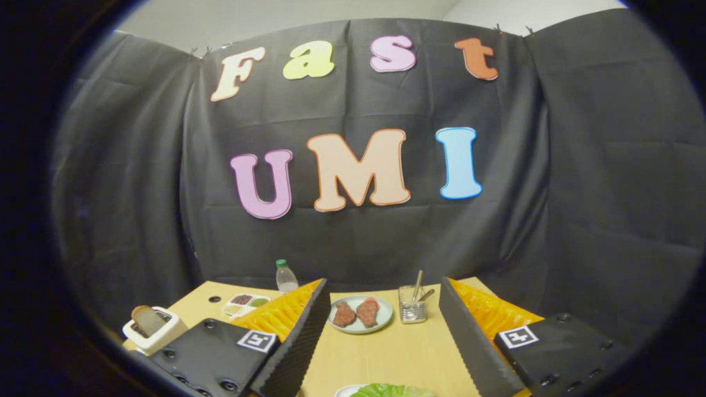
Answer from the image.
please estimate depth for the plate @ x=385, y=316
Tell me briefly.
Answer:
In camera coordinates, the plate @ x=385, y=316 has a depth of 23.7in.
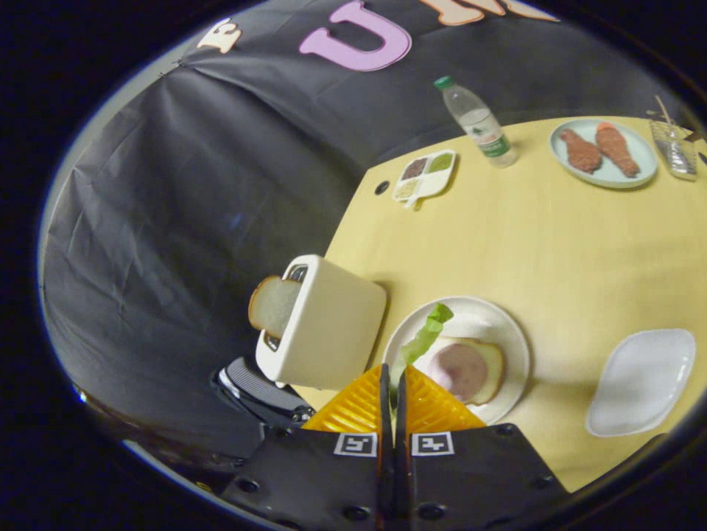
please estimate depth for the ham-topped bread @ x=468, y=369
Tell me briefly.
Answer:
In camera coordinates, the ham-topped bread @ x=468, y=369 has a depth of 9.2in.
